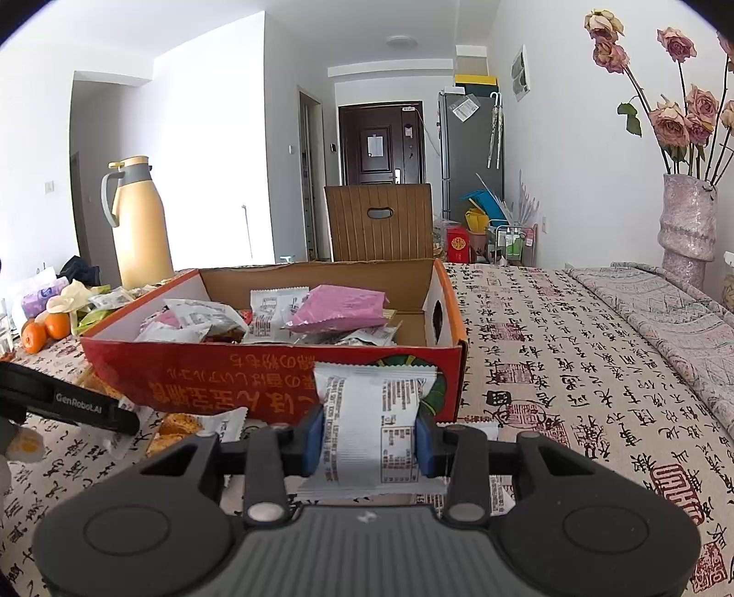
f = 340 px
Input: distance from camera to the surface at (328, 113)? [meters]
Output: 3.765 m.
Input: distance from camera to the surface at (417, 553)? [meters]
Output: 0.046 m.
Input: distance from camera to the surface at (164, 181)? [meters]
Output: 2.632 m.
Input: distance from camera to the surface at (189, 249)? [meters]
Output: 2.884 m.
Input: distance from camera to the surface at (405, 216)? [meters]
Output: 1.171 m.
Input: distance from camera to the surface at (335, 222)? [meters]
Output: 1.149 m.
